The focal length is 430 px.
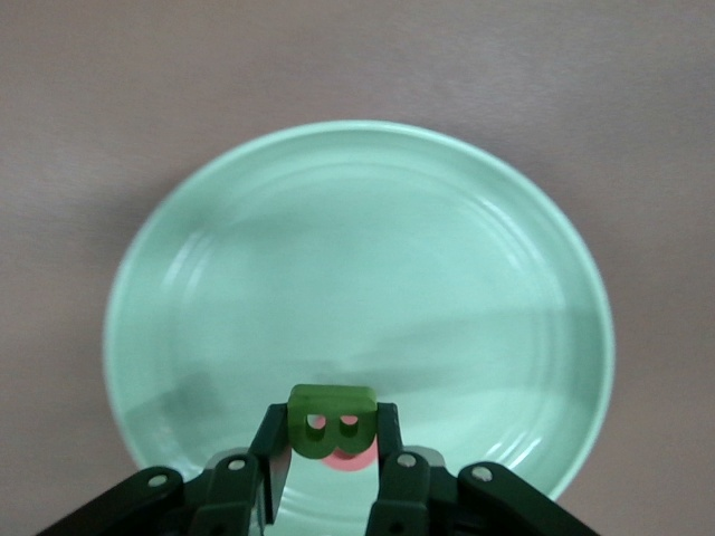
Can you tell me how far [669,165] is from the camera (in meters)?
0.170

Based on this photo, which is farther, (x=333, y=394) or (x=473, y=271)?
(x=473, y=271)

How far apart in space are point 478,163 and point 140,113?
0.132 meters

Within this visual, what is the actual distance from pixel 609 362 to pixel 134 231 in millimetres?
198

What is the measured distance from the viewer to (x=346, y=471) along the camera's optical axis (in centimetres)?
20.4

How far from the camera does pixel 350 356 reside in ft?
0.627

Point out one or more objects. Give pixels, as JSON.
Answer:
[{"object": "pink letter", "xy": [352, 461]}]

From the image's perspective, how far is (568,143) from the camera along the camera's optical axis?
169 millimetres

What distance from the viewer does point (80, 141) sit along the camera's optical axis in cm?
17.3

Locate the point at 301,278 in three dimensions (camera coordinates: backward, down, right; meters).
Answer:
(-0.183, 0.004, -0.025)

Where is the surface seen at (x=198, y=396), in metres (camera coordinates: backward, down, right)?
(-0.194, 0.057, -0.073)

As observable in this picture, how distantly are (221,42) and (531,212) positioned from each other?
132mm

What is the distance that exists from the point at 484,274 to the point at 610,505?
0.138 m

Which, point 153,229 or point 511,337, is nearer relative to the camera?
point 153,229

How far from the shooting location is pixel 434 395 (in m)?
0.195

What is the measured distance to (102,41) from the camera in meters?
0.164

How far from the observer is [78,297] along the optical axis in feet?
0.623
